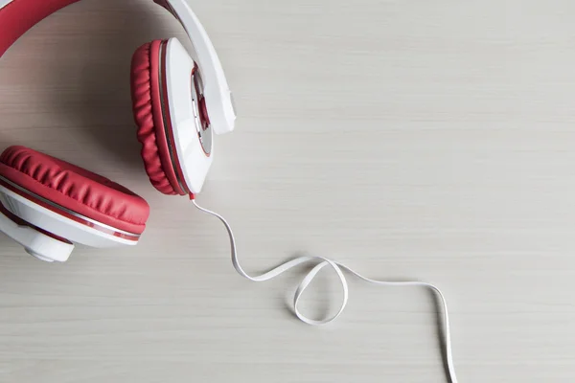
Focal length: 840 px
- the ear cup seen at 151,119 depth from viewpoint (inches): 17.2
- camera depth of the white plastic casing seen at 185,115 (inches): 17.3
- the ear cup seen at 151,119 len (inches): 3.1
- the white plastic casing seen at 185,115 long side (inches): 3.2
